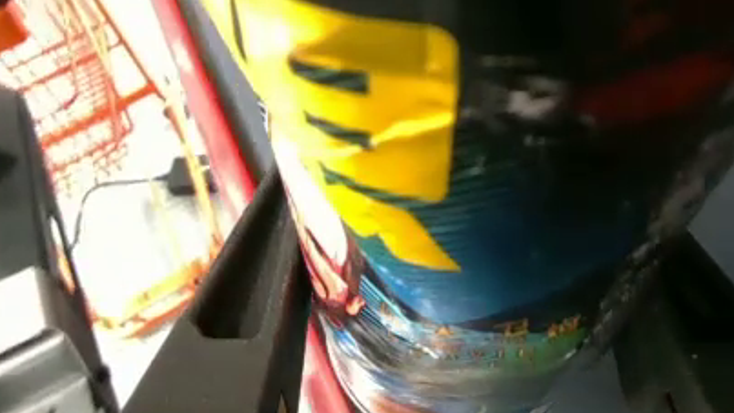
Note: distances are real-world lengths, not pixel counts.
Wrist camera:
As the crow flies, pixel (81, 342) to pixel (243, 141) is twenty centimetres.
The 3D distance between pixel (139, 202) and pixel (228, 170) comes to one hundred seventeen centimetres.
In this image, the depth of pixel (139, 202) is roughly one hundred forty centimetres.
From where the picture was taken, pixel (228, 170) is about thirty-two centimetres away.
Going straight from pixel (323, 412) to pixel (168, 141) covers one hundred thirty centimetres.
Relative to pixel (243, 141), pixel (81, 342) is further back by nine centimetres.
The distance from the camera to pixel (168, 141) comes out to one hundred forty-four centimetres.
